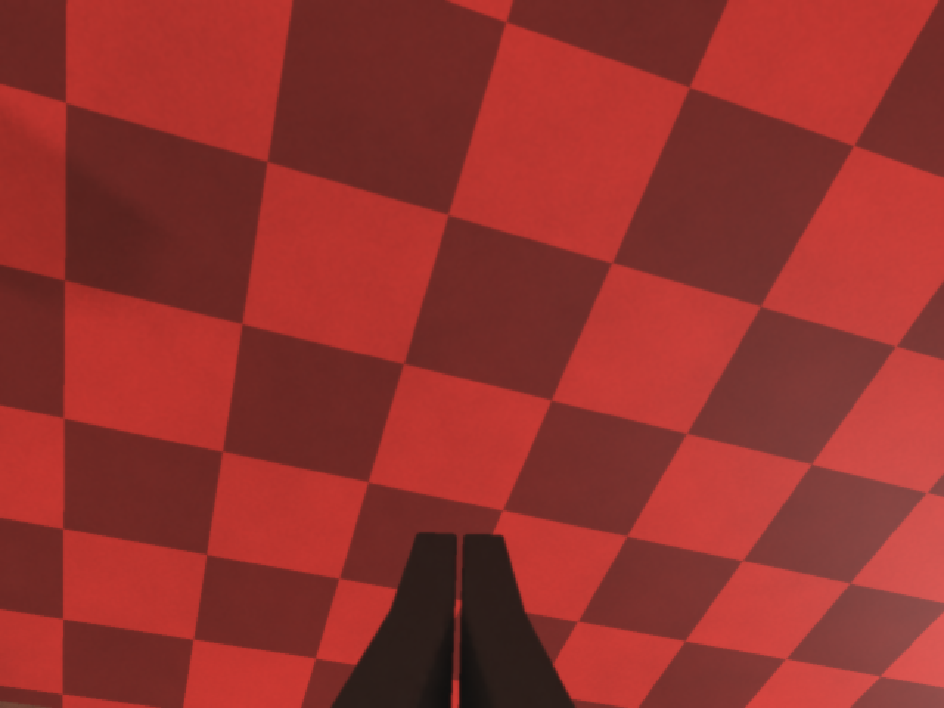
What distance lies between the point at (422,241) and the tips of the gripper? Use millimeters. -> 57
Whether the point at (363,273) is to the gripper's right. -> nope
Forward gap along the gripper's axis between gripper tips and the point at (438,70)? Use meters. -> 0.010
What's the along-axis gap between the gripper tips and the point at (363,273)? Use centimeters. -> 1.6
